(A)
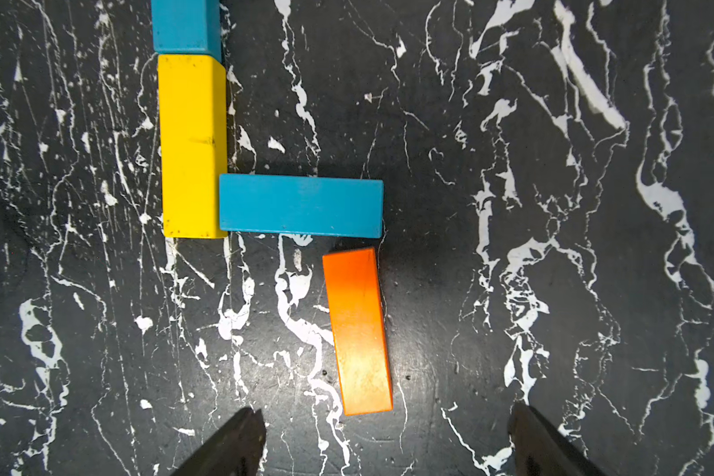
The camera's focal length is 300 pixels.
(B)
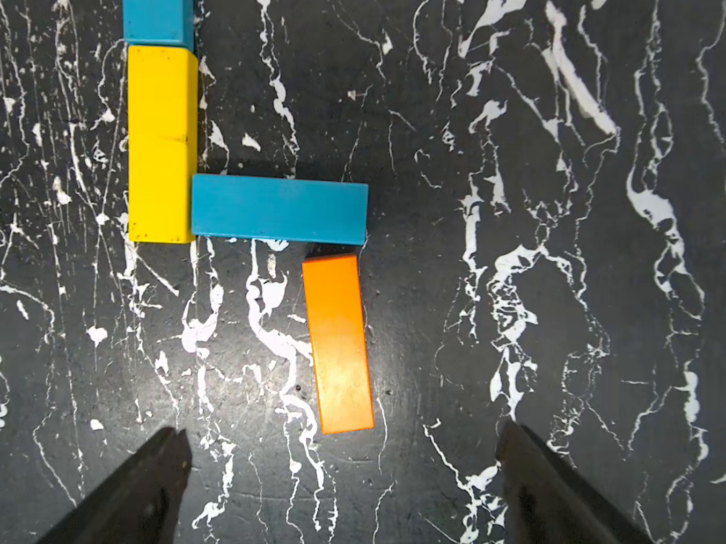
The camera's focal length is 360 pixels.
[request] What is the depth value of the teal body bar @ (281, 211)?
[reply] roughly 0.185 m
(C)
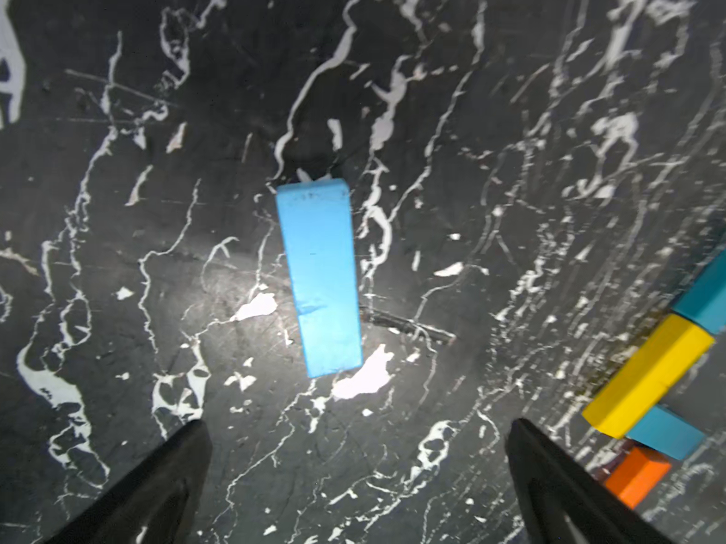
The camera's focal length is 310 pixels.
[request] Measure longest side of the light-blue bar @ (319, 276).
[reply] roughly 0.089 m
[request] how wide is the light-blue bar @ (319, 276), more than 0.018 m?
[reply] yes
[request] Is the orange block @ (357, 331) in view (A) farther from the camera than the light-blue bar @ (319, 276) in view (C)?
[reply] yes
